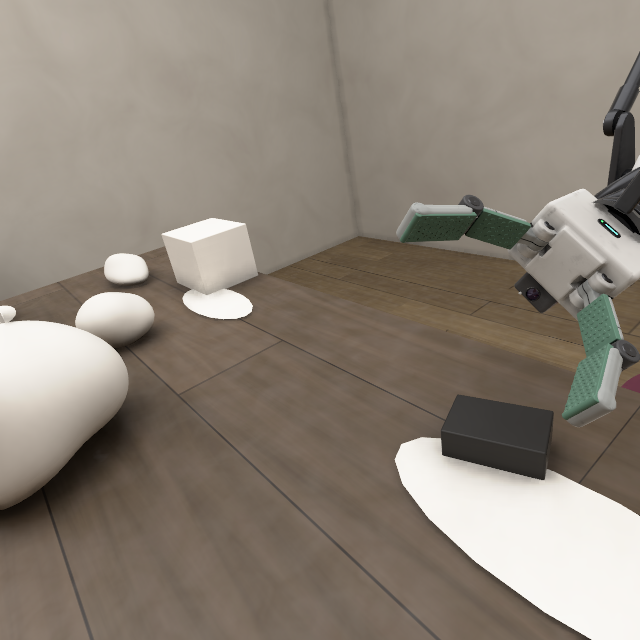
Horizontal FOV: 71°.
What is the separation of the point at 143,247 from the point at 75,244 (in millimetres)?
365

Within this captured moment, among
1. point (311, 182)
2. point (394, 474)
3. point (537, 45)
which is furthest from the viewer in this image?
point (311, 182)

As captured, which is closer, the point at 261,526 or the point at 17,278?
the point at 261,526

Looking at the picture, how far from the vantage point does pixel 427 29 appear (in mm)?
2587

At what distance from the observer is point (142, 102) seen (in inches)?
98.01

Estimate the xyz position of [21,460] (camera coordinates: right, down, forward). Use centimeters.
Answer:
(-27.9, 13.1, 41.9)

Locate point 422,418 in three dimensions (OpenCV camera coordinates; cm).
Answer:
(11.2, 10.8, 49.2)

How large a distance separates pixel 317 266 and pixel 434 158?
1066 millimetres

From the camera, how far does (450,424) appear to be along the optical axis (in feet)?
1.396

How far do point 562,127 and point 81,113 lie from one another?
245.6 centimetres

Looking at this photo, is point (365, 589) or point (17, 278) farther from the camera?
point (17, 278)

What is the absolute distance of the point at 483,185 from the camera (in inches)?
106.71

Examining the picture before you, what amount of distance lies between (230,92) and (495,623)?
3041 millimetres

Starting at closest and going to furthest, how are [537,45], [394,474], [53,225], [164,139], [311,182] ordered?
[394,474], [537,45], [53,225], [164,139], [311,182]

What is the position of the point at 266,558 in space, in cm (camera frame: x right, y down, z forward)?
(-4.4, 19.7, 37.1)

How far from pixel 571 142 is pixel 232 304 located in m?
2.165

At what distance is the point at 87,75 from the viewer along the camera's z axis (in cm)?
229.8

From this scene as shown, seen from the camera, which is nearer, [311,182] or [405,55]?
[405,55]

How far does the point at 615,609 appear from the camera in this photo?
291 mm

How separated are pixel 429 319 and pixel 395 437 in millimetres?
1856

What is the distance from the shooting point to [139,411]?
59.8cm

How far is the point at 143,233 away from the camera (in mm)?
2666

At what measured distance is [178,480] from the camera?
47.0 cm
